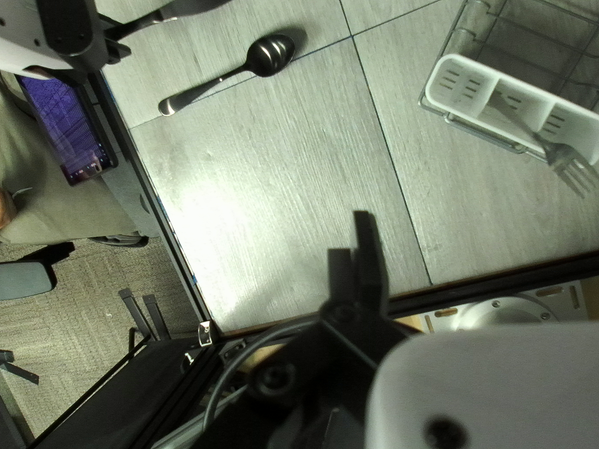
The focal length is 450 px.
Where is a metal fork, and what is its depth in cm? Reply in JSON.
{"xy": [573, 168], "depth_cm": 35.7}
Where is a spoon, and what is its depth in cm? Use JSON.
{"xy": [271, 52], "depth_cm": 48.3}
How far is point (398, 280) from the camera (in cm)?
56.1
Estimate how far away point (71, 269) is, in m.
1.814
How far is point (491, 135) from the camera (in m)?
0.474
